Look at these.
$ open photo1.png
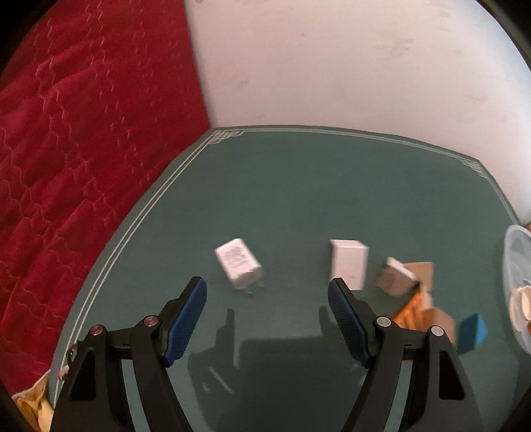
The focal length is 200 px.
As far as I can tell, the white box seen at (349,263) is 17.0 centimeters from the camera.
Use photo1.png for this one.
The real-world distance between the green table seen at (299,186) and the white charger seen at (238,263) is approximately 15.2 centimeters.
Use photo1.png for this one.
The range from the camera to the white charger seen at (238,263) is 18.2 centimeters.
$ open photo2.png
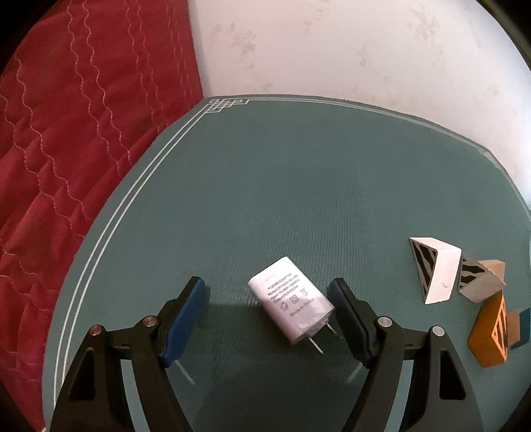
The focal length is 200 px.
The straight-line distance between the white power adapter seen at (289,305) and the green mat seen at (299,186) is 11.6 centimeters.
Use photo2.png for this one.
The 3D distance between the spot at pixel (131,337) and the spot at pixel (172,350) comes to 1.7 centimeters.
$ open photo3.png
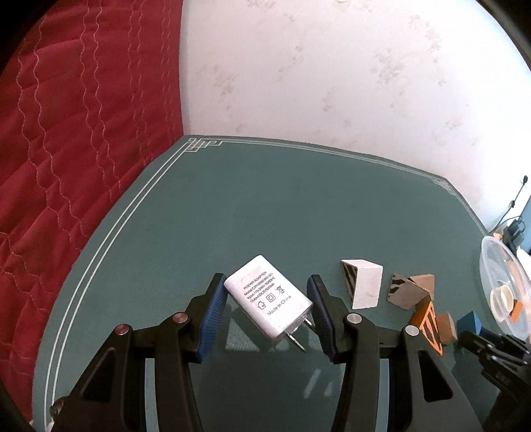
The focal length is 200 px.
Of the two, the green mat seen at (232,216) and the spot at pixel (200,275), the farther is the green mat seen at (232,216).
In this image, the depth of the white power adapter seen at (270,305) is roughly 9.6 centimeters.
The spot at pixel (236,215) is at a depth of 25.2 centimeters.
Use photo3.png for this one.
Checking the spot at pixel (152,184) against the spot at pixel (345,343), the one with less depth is the spot at pixel (345,343).
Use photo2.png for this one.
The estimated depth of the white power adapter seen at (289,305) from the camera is 9.8 centimeters.
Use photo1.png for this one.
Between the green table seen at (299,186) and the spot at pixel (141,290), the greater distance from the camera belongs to the green table seen at (299,186).
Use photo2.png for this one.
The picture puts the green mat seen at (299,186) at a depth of 18.3 centimeters.
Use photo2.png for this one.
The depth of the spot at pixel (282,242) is 14.8 centimeters.
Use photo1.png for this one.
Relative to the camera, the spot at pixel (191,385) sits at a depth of 12.4 centimeters.
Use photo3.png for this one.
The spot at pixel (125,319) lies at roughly 14.0 centimeters from the camera.
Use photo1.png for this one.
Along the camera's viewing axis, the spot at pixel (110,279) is 20.6 centimeters out.
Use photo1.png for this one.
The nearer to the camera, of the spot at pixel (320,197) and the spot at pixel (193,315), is the spot at pixel (193,315).
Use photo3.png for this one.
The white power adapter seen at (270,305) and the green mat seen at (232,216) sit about 16.8 centimeters from each other.
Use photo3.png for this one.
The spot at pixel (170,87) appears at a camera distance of 33.0 centimeters.
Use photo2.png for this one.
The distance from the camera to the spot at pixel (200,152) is 23.2 centimeters.
